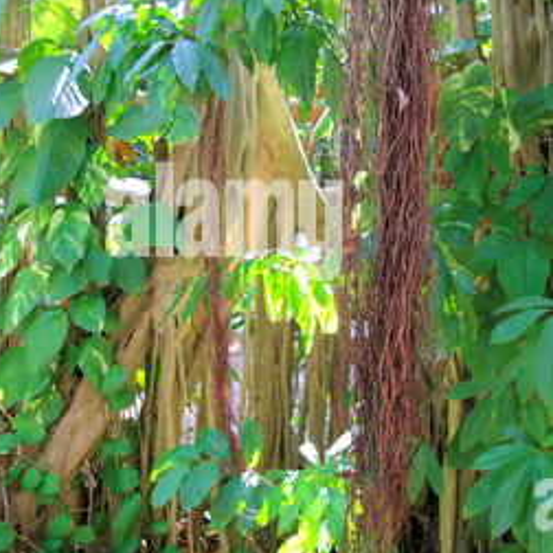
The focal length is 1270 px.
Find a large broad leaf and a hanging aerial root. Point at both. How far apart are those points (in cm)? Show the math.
Large broad leaf: pixel (58, 159), depth ≈ 370.9 cm
Hanging aerial root: pixel (213, 273), depth ≈ 370.1 cm
Difference in the image plane ≈ 56.5 cm
Depth difference = 370.9 − 370.1 = 0.8 cm
Straight-line distance = √(difference in the image plane² + depth difference²) = √(56.5² + 0.8²) = 56.5 cm
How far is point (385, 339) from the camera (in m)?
2.882
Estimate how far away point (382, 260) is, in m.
2.859
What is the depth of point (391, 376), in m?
2.882
